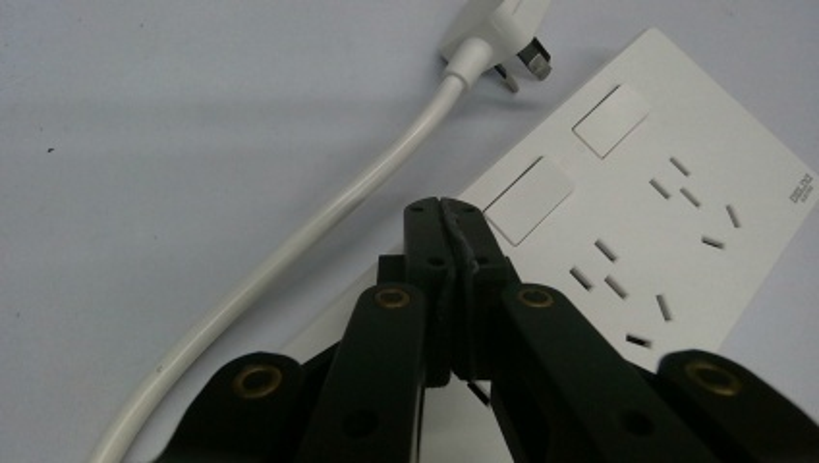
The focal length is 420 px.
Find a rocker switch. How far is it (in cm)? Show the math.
Pixel: (530, 199)
Endpoints: (514, 183), (545, 215)
Size in the image = sqrt((545 - 514)**2 + (215 - 183)**2) = 45 px
Physical size ~ 1.3 cm
Distance = focal length * physical size / size in the image = 420 * 1.3 / 45 = 12.1 cm
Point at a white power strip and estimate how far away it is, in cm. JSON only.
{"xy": [655, 203], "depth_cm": 13.3}
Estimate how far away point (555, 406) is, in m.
0.055
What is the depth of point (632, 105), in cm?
14.1
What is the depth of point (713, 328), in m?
0.124
